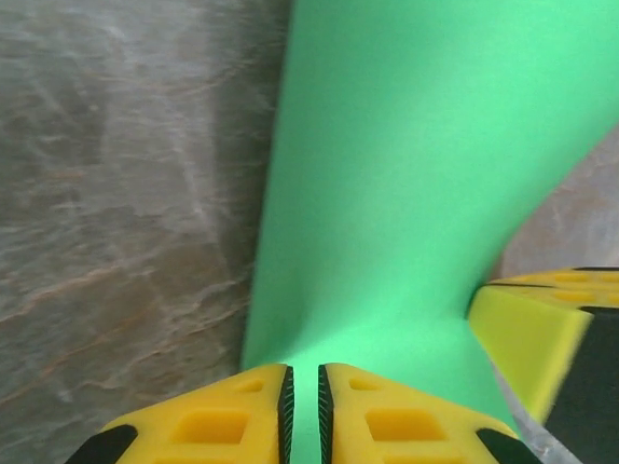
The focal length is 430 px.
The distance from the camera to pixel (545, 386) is 0.118 m.
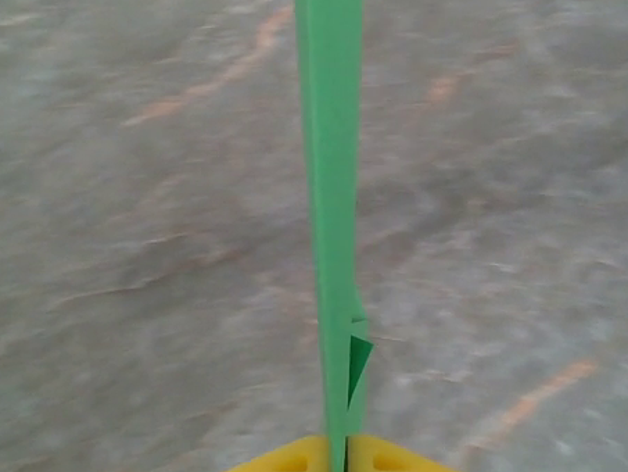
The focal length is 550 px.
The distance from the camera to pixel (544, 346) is 0.260 m.
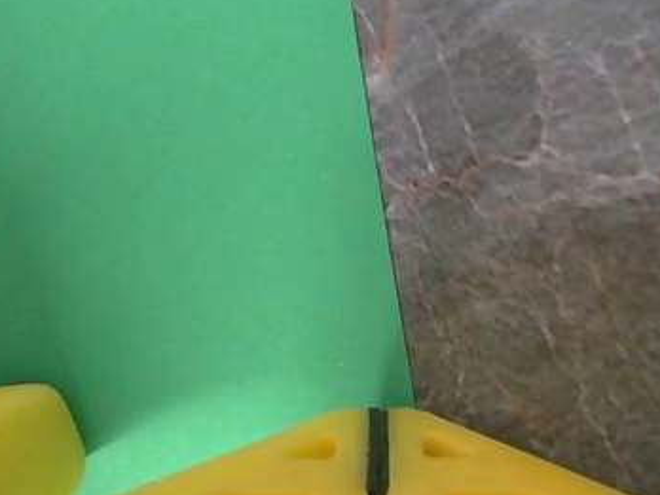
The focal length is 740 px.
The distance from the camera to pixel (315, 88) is 0.086 m.
